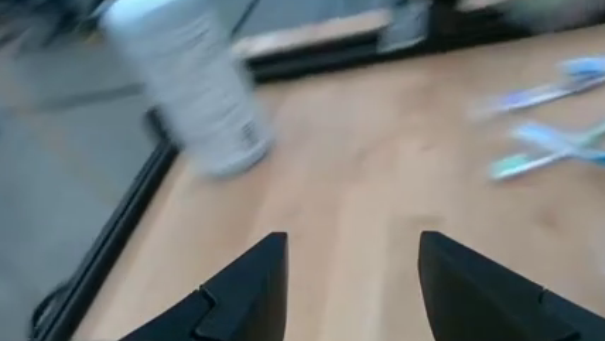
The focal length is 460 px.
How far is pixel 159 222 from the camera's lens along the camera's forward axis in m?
0.528

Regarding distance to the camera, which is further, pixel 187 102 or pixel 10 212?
pixel 10 212

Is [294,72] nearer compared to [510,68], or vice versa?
[510,68]

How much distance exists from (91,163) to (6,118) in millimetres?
1458

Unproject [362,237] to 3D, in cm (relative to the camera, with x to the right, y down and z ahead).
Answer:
(5.4, 6.0, 41.4)

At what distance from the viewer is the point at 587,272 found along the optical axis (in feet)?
1.054

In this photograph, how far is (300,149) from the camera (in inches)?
21.43

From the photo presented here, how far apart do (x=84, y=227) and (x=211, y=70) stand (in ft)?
6.137

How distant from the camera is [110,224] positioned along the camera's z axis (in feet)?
1.706

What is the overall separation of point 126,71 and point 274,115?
306.9 centimetres

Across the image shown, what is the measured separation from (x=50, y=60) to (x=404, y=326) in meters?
4.573

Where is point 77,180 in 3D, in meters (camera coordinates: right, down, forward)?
(-1.176, 0.052, 2.397)

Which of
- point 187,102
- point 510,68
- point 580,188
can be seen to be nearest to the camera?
point 580,188

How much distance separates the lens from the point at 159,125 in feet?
2.209

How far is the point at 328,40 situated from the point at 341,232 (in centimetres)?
38.3

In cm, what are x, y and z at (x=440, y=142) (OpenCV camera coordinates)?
(14.4, -2.9, 47.5)

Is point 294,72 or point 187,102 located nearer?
point 187,102

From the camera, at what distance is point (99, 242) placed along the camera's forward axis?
1.639 feet

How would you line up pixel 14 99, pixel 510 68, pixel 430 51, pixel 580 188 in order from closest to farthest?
pixel 580 188
pixel 510 68
pixel 430 51
pixel 14 99

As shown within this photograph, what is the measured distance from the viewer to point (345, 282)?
384 millimetres

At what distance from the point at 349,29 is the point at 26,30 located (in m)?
4.632

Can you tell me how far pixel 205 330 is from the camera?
0.062 meters

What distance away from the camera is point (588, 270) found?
1.055 ft
